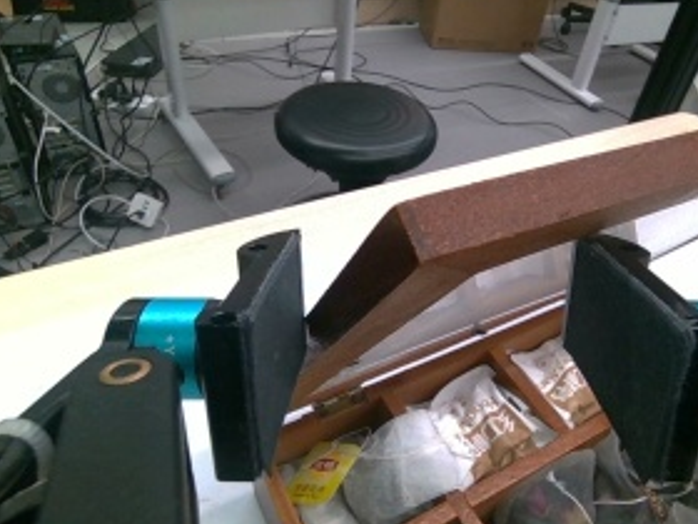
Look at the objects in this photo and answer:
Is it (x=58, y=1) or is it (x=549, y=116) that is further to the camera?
(x=58, y=1)

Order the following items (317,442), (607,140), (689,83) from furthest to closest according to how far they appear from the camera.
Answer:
(689,83), (607,140), (317,442)

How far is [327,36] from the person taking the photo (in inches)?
101.90

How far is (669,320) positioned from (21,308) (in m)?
0.39

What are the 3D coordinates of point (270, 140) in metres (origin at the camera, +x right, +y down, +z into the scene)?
(-0.258, -0.405, 1.844)

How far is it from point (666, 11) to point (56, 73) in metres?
2.22

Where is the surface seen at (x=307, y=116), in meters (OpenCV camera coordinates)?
(-0.075, -0.275, 1.033)

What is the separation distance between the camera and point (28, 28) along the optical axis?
1.47 meters

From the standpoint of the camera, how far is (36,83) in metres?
1.40

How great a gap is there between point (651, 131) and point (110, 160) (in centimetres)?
135.5

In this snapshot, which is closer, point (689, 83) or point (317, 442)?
point (317, 442)

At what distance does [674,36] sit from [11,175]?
1.63m

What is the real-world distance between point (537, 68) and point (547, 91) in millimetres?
183

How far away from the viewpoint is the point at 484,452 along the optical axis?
0.24m

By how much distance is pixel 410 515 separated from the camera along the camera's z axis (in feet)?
0.71

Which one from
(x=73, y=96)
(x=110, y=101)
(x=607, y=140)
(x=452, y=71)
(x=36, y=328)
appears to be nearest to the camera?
(x=36, y=328)

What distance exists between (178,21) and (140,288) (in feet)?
4.80

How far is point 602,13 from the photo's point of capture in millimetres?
2080

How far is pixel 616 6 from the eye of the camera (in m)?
2.03

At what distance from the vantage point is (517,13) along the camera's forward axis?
8.252ft

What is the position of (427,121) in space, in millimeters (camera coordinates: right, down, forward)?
(156, -276, 1057)

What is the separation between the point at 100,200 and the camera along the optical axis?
1520mm

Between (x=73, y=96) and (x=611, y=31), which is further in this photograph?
(x=611, y=31)
